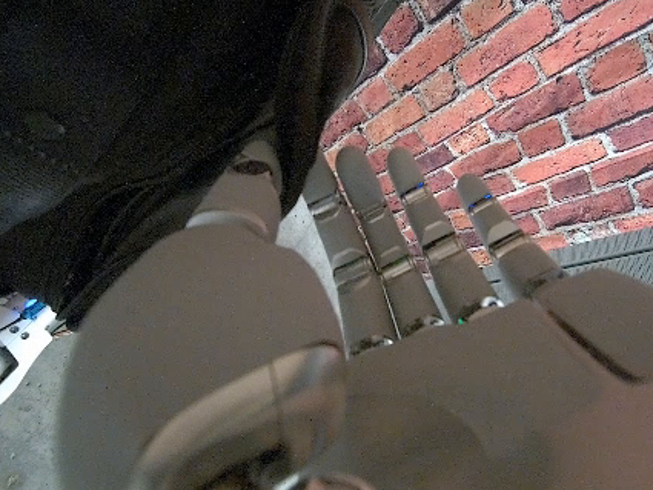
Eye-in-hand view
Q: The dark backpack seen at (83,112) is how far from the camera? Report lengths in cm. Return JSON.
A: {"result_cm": 15.5}
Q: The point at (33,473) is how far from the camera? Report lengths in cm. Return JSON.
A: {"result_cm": 79.7}
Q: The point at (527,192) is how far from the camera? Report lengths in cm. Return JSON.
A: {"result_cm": 77.0}
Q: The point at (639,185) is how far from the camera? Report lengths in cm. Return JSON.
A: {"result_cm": 62.1}
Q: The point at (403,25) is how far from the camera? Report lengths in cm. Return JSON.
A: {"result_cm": 65.4}
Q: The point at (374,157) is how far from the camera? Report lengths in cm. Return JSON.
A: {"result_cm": 93.9}
